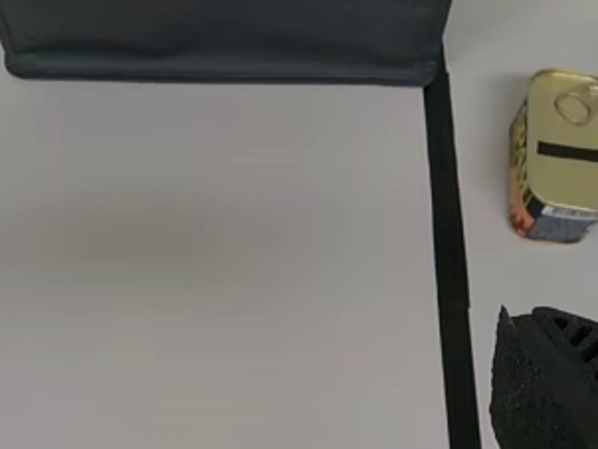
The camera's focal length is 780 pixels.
Distance from the surface at column 474, row 105 to the gold lid at column 569, row 145? I need it in centimeters.

8.8 cm

Distance from the surface at column 187, row 101 to the surface at column 171, row 311? I need it in centimeters.

15.4 cm

Distance from the surface at column 513, row 109 to the surface at column 381, row 303? I need it in centimeters.

17.7 cm

Distance from the surface at column 373, row 440 to the surface at column 135, row 26? I need it in centimeters.

29.8 cm

Please tell me the depth of the gold lid at column 569, row 145 as seen from the camera. I need it in centimeters.

47.4 cm

Compare the depth of the surface at column 187, row 101 and the surface at column 171, row 311. Which is farther?

the surface at column 187, row 101

How far is the surface at column 373, row 440 from where the picture was taken? I need it in centimeters.

42.8 cm

Along the viewing direction, how far away is the surface at column 513, row 109? I need it in centimeters.

54.4 cm

